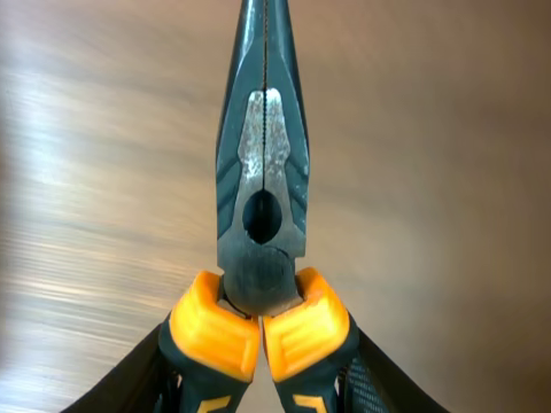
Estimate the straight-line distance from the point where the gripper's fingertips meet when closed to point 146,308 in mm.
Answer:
194

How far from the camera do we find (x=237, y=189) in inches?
2.94

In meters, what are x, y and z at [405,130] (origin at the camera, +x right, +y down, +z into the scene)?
(0.094, -0.055, 0.274)

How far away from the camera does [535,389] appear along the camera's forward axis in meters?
0.293

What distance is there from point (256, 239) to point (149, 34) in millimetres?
234

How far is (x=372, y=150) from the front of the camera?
0.895 feet

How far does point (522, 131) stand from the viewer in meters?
0.282

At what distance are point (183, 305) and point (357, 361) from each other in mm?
37

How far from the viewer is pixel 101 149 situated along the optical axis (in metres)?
0.256

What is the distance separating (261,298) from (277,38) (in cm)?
5.1

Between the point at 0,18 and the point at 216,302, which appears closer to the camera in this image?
the point at 216,302

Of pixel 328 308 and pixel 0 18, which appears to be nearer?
pixel 328 308

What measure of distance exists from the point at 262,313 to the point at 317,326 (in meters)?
0.012

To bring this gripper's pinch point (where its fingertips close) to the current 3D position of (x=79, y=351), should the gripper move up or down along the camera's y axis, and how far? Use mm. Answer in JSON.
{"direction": "down", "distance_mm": 70}

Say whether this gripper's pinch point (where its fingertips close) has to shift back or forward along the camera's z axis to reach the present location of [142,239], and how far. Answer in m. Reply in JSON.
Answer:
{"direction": "forward", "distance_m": 0.166}

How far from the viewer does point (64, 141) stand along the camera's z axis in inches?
9.97

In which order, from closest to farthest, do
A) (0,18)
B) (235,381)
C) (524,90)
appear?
(235,381)
(0,18)
(524,90)

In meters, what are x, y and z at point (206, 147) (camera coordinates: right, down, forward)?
(-0.049, -0.042, 0.262)

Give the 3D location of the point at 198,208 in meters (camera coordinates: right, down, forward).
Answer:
(-0.055, 0.001, 0.264)

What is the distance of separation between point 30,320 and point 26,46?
19.3cm

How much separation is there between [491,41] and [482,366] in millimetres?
243

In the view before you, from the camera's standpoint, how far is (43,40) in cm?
24.9

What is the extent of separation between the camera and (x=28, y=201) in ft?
0.829

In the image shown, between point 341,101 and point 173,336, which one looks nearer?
point 173,336

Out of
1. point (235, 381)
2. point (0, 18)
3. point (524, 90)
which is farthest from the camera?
point (524, 90)

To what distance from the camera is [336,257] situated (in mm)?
274

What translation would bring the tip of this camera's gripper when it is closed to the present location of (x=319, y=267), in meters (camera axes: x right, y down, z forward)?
(0.036, 0.010, 0.179)
